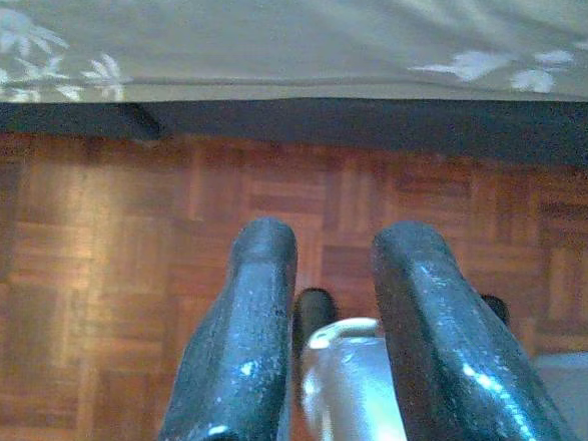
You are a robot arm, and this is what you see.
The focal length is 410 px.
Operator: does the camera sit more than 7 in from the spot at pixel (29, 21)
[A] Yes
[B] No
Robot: A
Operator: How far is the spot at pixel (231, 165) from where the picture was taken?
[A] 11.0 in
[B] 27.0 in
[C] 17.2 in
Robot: B
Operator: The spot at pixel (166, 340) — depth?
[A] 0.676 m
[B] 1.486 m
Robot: A
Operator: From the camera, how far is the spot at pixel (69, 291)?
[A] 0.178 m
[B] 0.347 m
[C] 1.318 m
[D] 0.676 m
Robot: D
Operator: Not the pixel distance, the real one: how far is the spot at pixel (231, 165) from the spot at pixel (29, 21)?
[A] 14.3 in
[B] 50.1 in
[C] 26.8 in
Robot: A
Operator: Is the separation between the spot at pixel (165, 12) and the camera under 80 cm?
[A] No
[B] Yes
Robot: B
